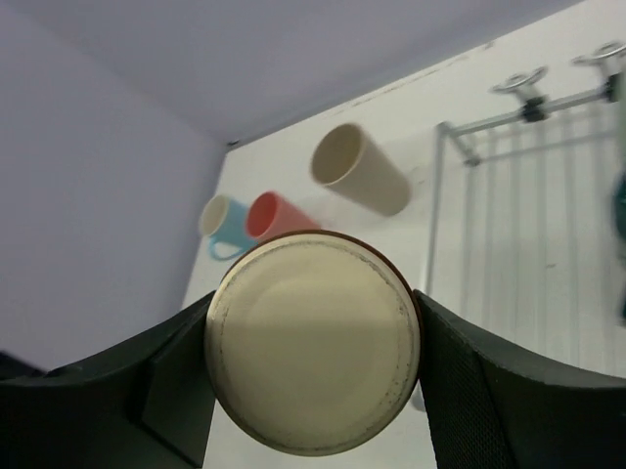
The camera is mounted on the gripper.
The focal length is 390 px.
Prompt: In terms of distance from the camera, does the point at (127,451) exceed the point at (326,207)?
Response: No

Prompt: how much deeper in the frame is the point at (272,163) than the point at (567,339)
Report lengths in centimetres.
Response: Approximately 46.3 cm

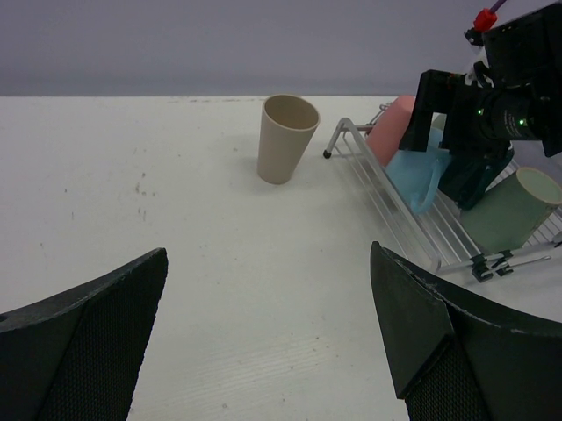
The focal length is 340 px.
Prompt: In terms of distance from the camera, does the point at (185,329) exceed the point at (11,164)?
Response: No

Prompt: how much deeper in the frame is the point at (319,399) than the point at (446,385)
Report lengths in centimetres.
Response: Approximately 30.9 cm

